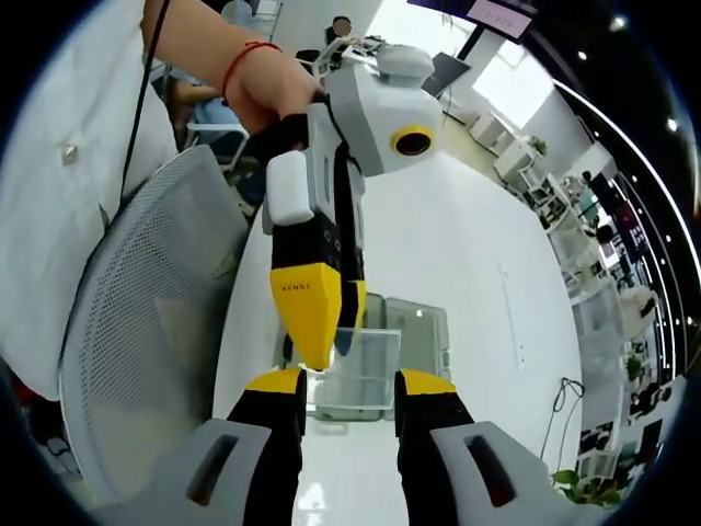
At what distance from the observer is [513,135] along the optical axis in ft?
9.269

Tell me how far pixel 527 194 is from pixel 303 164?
157.81 inches

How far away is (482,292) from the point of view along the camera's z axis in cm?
44.4

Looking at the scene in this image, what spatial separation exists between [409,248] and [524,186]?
3.735m

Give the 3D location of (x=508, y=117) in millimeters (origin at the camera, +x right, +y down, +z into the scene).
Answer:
(3427, -3272, 3372)

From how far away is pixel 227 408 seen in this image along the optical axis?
205mm

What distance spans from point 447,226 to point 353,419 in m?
0.447

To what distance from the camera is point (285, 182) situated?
0.091 meters

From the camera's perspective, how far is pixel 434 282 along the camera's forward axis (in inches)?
15.87

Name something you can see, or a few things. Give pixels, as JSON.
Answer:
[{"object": "divider", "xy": [367, 372]}]

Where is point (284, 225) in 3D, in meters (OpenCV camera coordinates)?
(-0.029, -0.018, 0.095)

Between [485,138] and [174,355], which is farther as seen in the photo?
[485,138]

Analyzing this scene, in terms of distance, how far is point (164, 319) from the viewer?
0.187 m

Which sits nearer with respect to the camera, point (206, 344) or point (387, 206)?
point (206, 344)

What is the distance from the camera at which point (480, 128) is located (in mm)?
3441

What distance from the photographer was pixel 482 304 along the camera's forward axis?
1.403 ft

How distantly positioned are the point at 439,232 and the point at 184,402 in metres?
0.535

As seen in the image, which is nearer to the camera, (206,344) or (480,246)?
(206,344)
